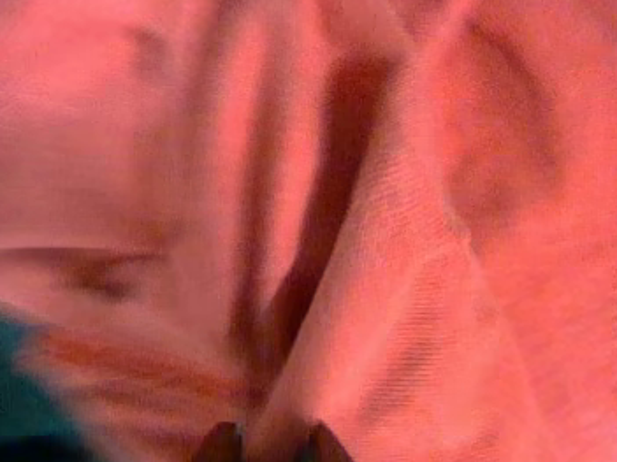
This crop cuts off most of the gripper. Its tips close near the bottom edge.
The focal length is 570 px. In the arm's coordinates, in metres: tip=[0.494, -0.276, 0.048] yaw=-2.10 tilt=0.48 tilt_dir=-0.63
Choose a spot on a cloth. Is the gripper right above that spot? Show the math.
Cloth: pixel (341, 167)
Where the gripper would land: (264, 429)
Error right in the picture ≈ 0.015 m
Error up in the picture ≈ 0.052 m
Picture right, in the arm's axes = (cos(yaw), sin(yaw)) = (cos(-2.10), sin(-2.10)) = (-0.505, -0.863)
Picture up, in the arm's axes = (-sin(yaw), cos(yaw)) = (0.863, -0.505)
Move = error right × picture right + error up × picture up = 0.015 × (-0.505, -0.863) + 0.052 × (0.863, -0.505) = (0.037, -0.039) m
Goal = tip + move = (0.494, -0.276) + (0.037, -0.039) = (0.531, -0.315) m
Length of the move = √(0.037² + (-0.039)²) = 0.054 m
Lined up (within 0.02 m)? 0.054 ≥ 0.02, so no
